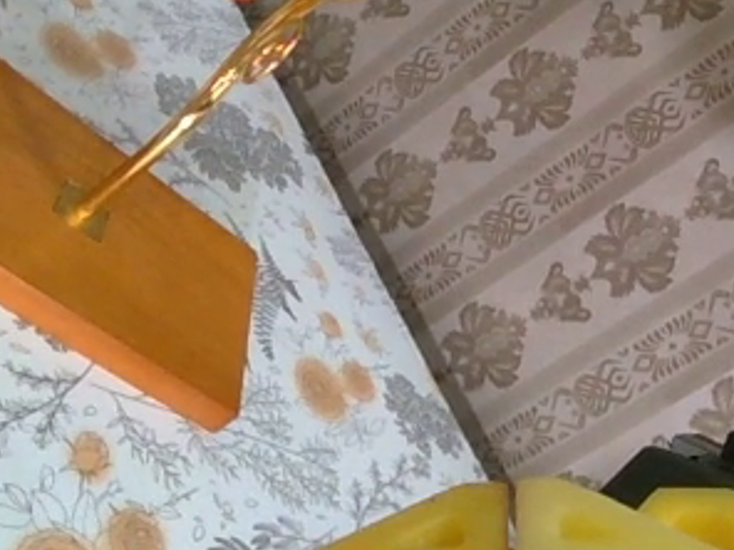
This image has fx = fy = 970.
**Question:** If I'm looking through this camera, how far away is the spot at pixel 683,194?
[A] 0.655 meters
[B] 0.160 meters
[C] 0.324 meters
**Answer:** [A]

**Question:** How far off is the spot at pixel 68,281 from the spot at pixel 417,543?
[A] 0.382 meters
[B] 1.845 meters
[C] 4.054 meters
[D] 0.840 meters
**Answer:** [A]

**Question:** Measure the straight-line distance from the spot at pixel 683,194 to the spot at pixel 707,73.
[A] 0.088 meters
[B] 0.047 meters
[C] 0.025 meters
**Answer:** [A]

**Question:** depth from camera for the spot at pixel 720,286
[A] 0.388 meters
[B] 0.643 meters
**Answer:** [B]

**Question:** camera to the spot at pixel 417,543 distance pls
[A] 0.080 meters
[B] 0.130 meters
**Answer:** [A]

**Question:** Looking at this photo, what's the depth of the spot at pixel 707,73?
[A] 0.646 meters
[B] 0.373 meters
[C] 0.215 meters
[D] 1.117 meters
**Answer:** [A]

